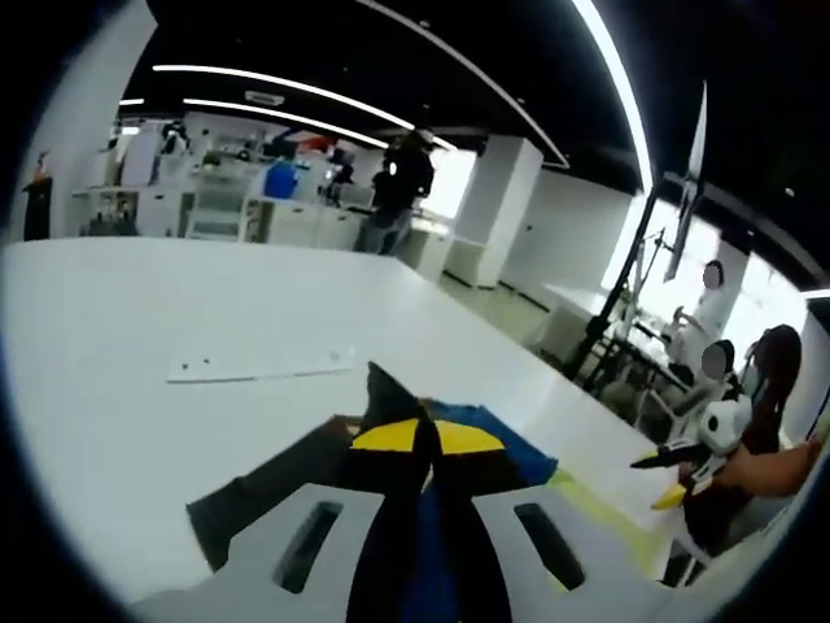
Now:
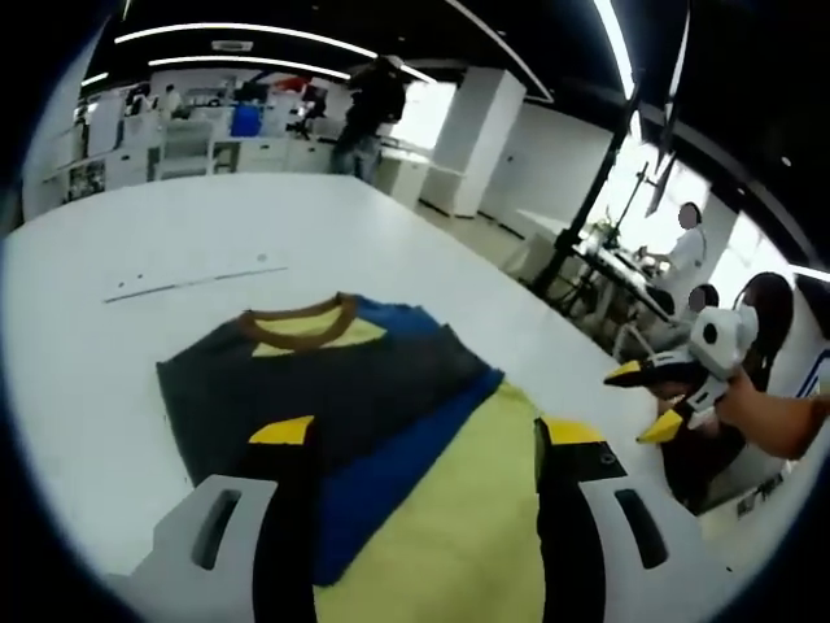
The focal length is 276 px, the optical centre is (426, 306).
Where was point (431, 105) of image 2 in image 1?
[452, 173]
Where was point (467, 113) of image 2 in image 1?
[488, 182]
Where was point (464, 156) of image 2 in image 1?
[486, 226]
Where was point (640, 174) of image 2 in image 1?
[657, 240]
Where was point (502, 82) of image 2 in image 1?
[522, 150]
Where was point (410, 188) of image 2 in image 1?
[435, 261]
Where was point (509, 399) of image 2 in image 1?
[562, 480]
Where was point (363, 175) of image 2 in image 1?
[393, 249]
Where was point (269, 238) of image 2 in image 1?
[333, 331]
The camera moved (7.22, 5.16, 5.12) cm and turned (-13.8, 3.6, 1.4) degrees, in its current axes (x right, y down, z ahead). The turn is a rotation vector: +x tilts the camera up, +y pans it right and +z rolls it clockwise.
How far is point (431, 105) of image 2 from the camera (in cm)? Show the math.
In image 1: (452, 173)
Lens distortion: too large to triangulate
Depth by eye ~ 432.1 cm
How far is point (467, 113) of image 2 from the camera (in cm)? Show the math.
In image 1: (488, 182)
Lens distortion: too large to triangulate
Depth by eye ~ 345.3 cm
